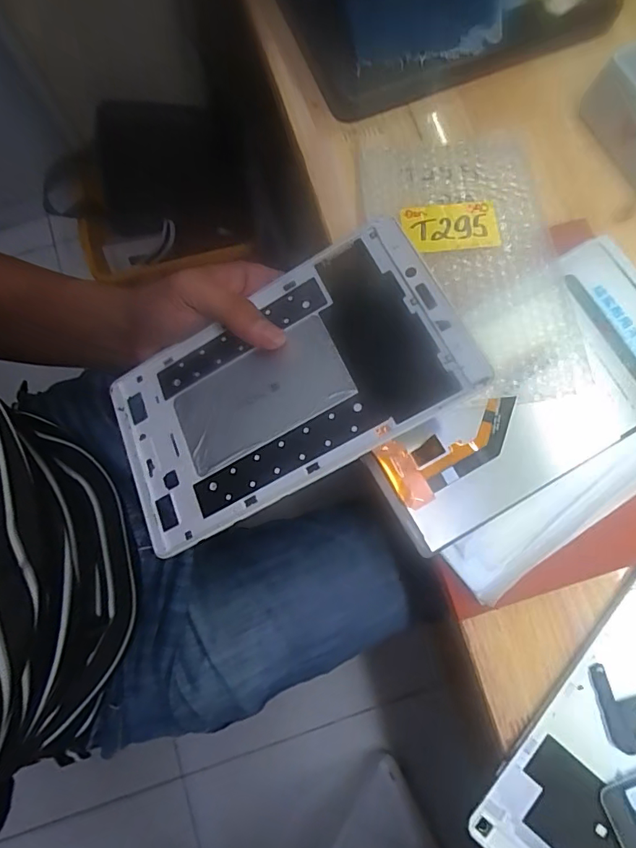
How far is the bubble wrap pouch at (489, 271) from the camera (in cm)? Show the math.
Edge pixels: (435, 144), (520, 399)
Actual span ≈ 19.5 cm
Span in pixels = √((520 − 435)² + (399 − 144)²) = 269 px
Focal length ≈ 480 px
Depth = focal length × actual span / span in pixels = 480 × 19.5 / 269 = 34.8 cm
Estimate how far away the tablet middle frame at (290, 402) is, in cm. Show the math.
Edge pixels: (133, 481), (444, 294)
Actual span ≈ 20.8 cm
Span in pixels = √((444 − 133)² + (481 − 294)²) = 363 px
Depth = focal length × actual span / span in pixels = 480 × 20.8 / 363 = 27.5 cm
